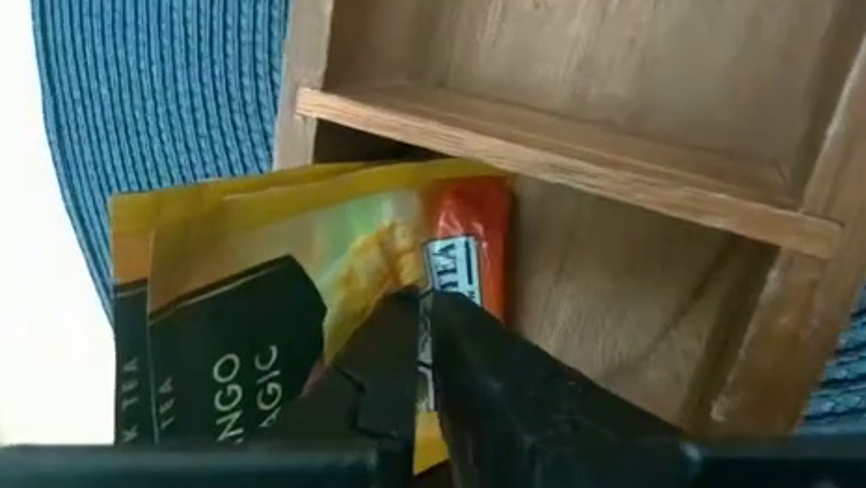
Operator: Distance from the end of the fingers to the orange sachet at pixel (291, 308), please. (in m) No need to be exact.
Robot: 0.03 m
